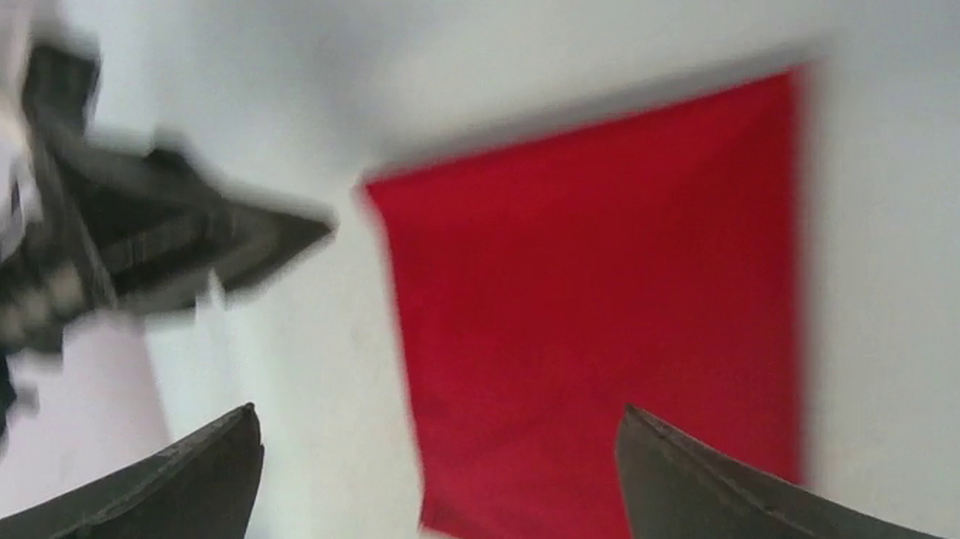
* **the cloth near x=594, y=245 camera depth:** 27 cm
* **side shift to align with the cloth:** 7 cm to the right
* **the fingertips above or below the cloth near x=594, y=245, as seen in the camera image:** below
